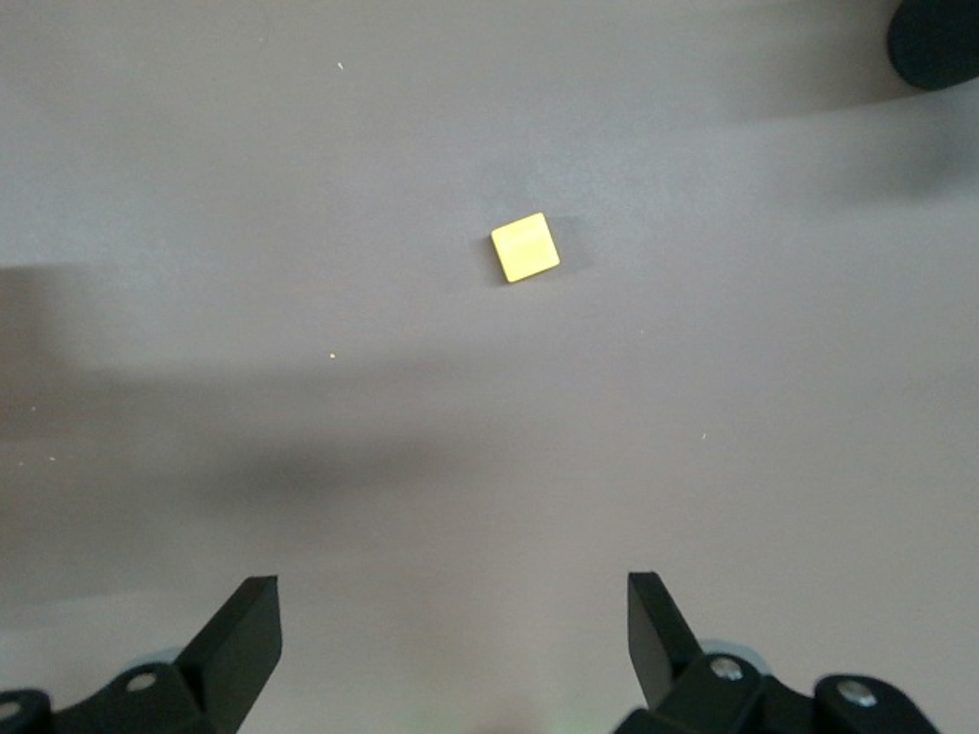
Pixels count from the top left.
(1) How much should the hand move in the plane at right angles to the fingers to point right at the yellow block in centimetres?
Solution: Right by 4 cm, then up by 13 cm
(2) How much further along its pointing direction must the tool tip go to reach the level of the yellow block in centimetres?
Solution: ~40 cm
